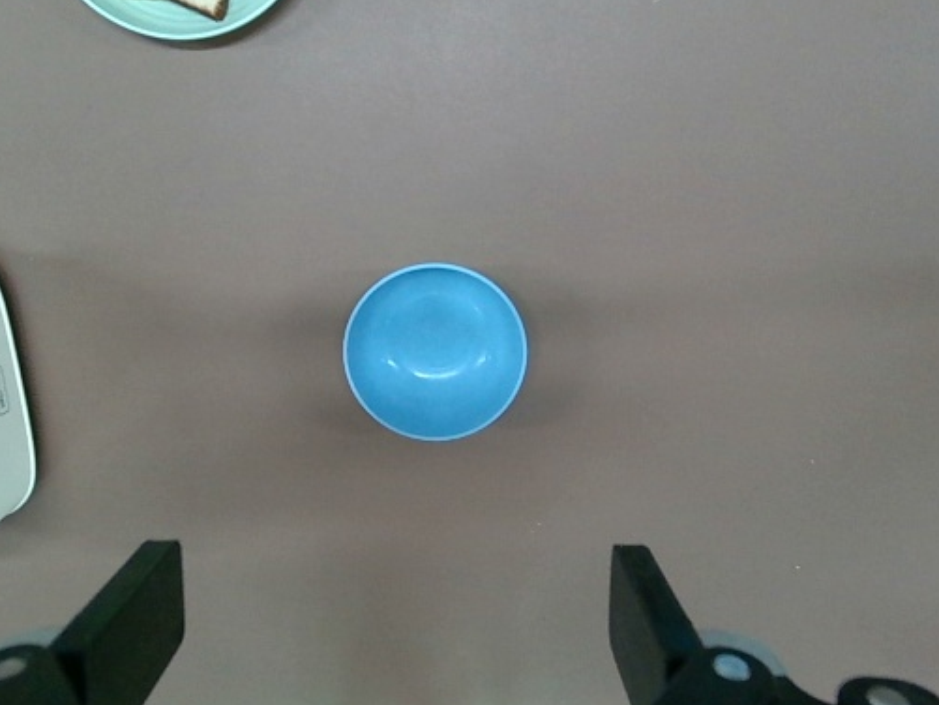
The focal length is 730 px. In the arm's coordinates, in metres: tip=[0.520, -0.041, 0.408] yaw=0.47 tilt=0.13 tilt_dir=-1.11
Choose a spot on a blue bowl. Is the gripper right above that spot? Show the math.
Blue bowl: at (433, 334)
Where the gripper would land: (433, 248)
Offset right in the picture ≈ 0.000 m
Offset up in the picture ≈ -0.068 m
Picture right, in the arm's axes = (cos(yaw), sin(yaw)) = (cos(0.47), sin(0.47)) = (0.892, 0.453)
Picture up, in the arm's axes = (-sin(yaw), cos(yaw)) = (-0.453, 0.892)
Move = offset right × picture right + offset up × picture up = 0.000 × (0.892, 0.453) + (-0.068) × (-0.453, 0.892) = (0.031, -0.061) m
New position = tip + move = (0.520, -0.041) + (0.031, -0.061) = (0.551, -0.102) m
Distance to move = √(0.031² + (-0.061)²) = 0.068 m
Lined up (within 0.02 m)? 0.068 ≥ 0.02, so no
